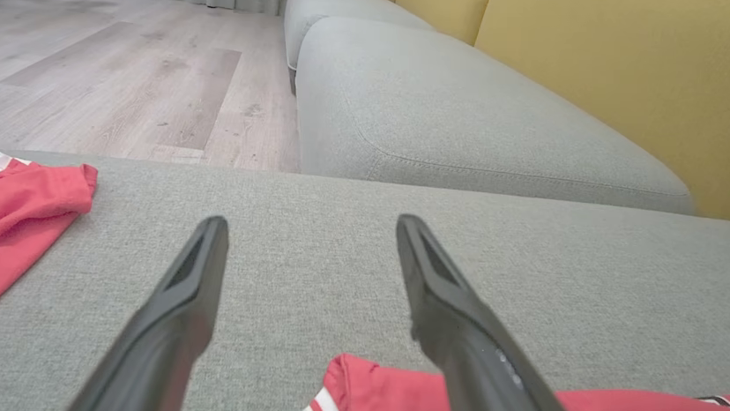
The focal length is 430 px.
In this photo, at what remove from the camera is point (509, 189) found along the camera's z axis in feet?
2.010

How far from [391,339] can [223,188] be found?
0.607 ft

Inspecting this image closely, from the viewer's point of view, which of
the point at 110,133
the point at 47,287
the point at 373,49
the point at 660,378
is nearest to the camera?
the point at 47,287

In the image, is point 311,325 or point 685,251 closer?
point 311,325

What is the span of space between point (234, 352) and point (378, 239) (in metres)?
0.139

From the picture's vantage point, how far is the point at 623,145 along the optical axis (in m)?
0.760

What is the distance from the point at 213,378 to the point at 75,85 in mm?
1588

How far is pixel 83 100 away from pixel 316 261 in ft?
4.532

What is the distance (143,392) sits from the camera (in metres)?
0.061

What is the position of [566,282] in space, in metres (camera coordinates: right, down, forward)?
(0.135, 0.052, 0.311)

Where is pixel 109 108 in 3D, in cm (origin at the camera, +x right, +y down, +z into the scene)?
(-80.3, -30.5, 125.9)

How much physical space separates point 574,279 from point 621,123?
0.749 metres

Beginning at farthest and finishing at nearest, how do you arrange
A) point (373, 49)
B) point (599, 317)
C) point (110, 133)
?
point (110, 133)
point (373, 49)
point (599, 317)

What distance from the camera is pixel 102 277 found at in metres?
0.220

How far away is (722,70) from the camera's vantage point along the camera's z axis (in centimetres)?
75.0

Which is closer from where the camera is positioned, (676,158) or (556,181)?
(556,181)

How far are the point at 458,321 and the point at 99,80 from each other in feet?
5.727

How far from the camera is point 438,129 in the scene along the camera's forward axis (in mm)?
636

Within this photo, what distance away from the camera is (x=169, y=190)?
1.026ft

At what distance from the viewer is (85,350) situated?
7.13 inches

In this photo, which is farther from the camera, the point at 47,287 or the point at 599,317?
the point at 599,317

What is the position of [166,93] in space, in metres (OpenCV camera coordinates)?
(-0.719, -0.408, 1.474)

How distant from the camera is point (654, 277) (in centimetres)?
34.4
